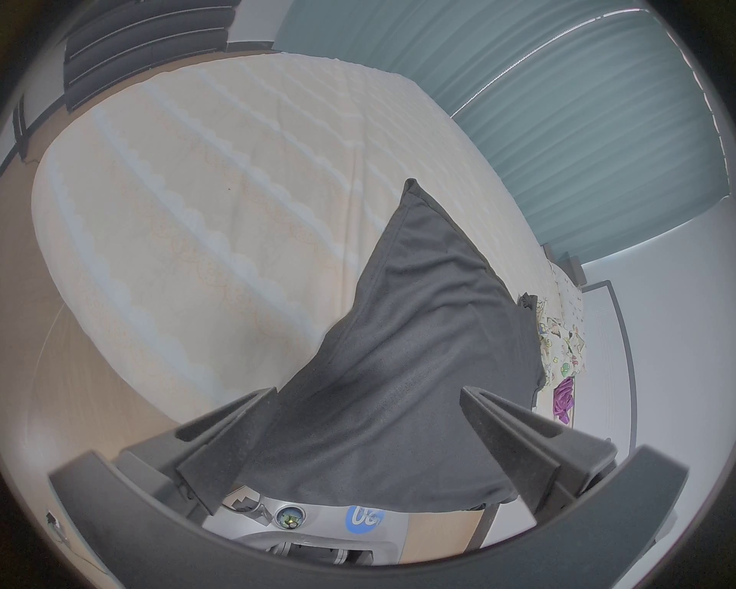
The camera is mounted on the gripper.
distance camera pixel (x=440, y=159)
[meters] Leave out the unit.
0.417
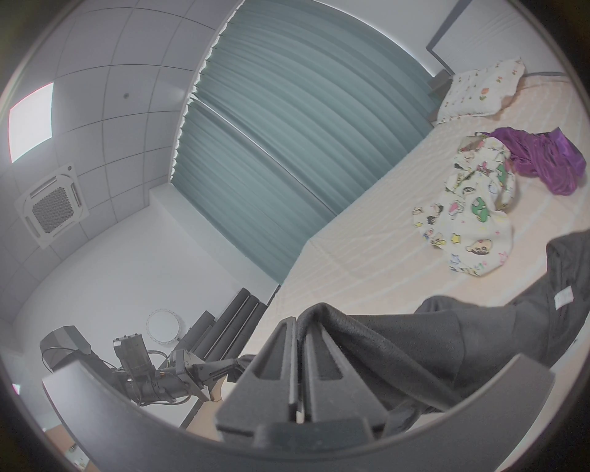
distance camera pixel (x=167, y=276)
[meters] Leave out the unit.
2.017
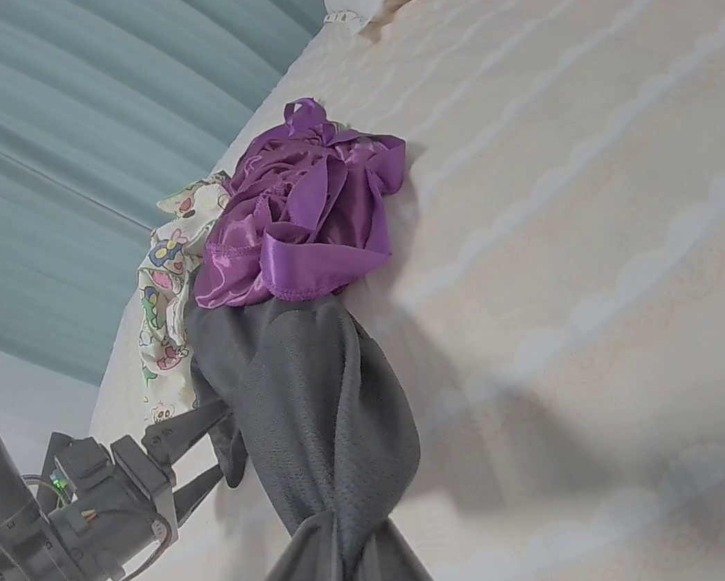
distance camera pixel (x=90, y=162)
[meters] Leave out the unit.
1.376
